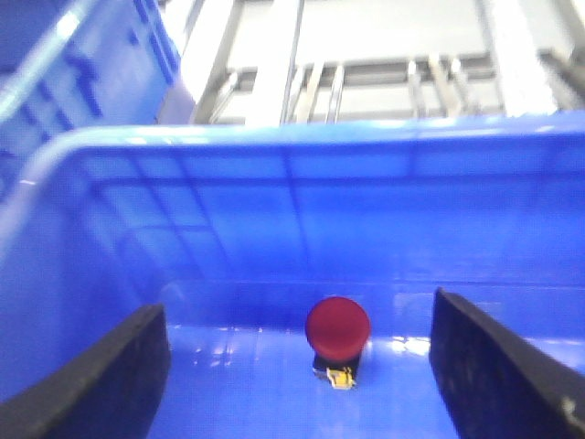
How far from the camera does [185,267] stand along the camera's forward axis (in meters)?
0.354

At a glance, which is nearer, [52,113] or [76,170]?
[76,170]

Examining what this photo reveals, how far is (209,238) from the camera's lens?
1.046 feet

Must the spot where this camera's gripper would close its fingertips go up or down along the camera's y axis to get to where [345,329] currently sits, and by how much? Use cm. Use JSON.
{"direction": "down", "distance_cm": 3.8}

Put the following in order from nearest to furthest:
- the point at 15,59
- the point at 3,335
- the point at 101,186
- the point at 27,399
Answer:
the point at 27,399
the point at 3,335
the point at 101,186
the point at 15,59

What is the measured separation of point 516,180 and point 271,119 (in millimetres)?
293

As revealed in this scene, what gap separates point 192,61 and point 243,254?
0.328 metres

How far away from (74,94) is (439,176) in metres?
0.288

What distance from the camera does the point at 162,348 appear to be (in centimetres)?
11.1

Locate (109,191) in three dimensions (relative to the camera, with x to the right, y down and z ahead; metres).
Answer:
(-0.118, -0.012, 0.286)

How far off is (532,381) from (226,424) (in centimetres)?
27.3

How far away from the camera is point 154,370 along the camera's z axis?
106 mm

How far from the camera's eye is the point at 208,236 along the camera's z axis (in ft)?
1.040

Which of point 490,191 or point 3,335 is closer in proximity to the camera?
point 3,335

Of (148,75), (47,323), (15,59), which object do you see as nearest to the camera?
(47,323)

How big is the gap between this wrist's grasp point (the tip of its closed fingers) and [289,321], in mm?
234

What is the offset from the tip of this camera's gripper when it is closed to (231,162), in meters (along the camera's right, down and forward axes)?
(-0.037, -0.059, 0.137)

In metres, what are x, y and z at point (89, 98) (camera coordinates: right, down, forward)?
(-0.173, -0.093, 0.378)

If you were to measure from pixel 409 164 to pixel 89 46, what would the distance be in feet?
0.930

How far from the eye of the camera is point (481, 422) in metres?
0.092

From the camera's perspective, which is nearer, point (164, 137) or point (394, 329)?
point (164, 137)

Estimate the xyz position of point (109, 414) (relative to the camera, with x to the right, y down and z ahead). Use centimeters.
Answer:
(-3.5, 3.8, 8.4)

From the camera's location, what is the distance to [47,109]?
331 millimetres

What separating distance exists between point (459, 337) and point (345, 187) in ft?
0.549

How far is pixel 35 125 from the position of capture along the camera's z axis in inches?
12.61

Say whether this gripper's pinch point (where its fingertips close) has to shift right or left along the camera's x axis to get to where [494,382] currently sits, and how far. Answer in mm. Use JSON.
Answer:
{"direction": "right", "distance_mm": 37}

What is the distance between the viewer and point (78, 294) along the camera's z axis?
10.82 inches
